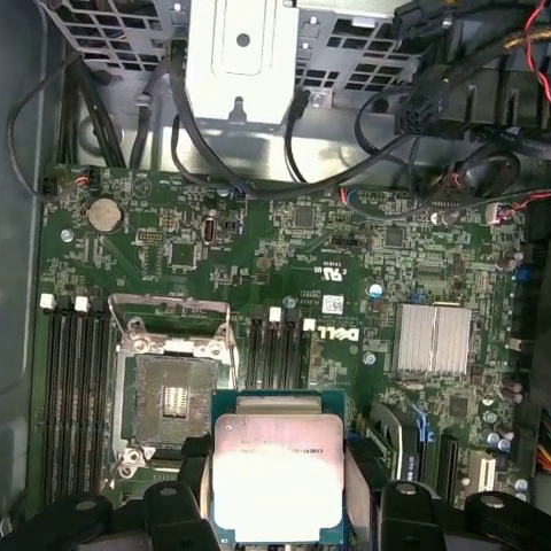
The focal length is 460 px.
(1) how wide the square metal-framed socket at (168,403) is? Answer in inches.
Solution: 3.0 inches
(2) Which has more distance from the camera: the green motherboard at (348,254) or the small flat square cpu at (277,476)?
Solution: The green motherboard
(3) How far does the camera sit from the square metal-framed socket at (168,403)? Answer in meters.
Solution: 0.287 meters
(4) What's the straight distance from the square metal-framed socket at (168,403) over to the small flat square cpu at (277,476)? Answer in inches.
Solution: 6.1 inches
